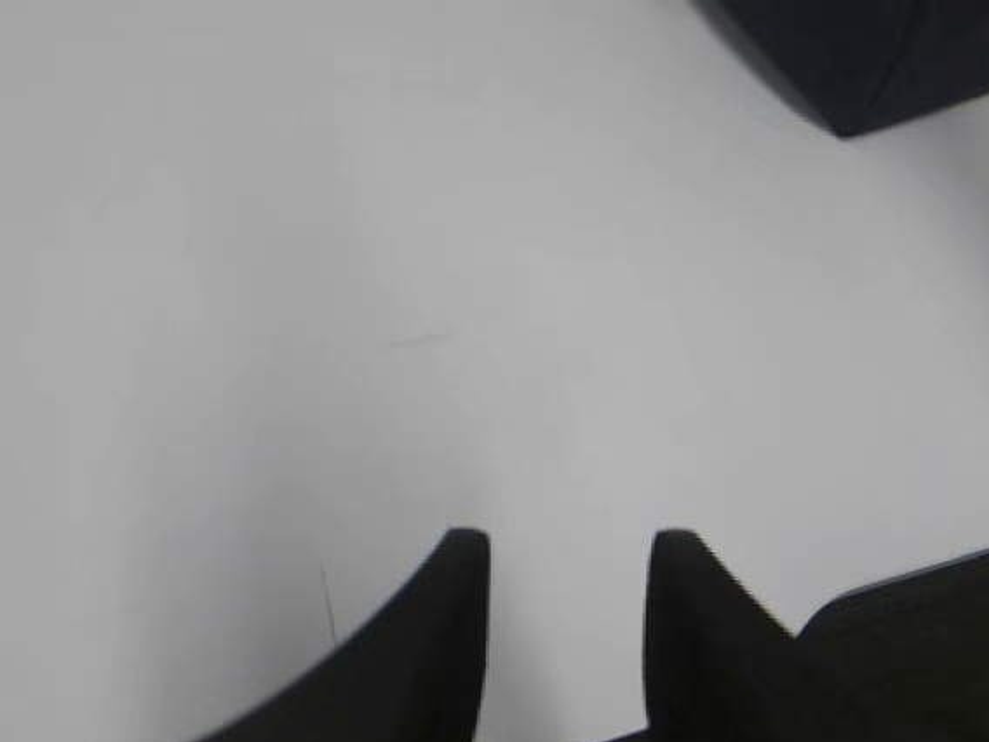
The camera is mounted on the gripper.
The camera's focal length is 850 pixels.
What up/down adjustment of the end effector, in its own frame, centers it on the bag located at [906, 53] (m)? up 0.074 m
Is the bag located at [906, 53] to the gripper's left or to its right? right
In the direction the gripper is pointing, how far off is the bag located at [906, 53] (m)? 0.329 m
